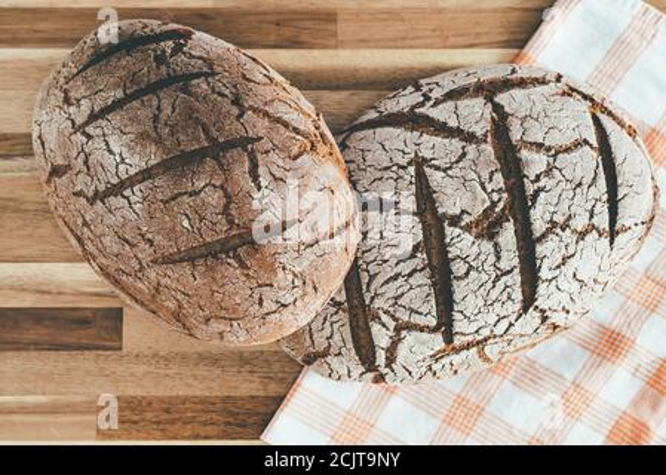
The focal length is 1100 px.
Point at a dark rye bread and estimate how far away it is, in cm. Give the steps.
Location: (479, 223)
Endpoints: (319, 371), (610, 104)
Apparent size = √((610 − 319)² + (371 − 104)²) = 395 px
Physical size ≈ 26.0 cm
Depth = focal length × physical size ÷ apparent size = 1100 × 26.0 ÷ 395 = 72.4 cm
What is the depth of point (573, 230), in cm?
72.0
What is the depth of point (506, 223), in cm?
71.4
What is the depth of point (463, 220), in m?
0.71
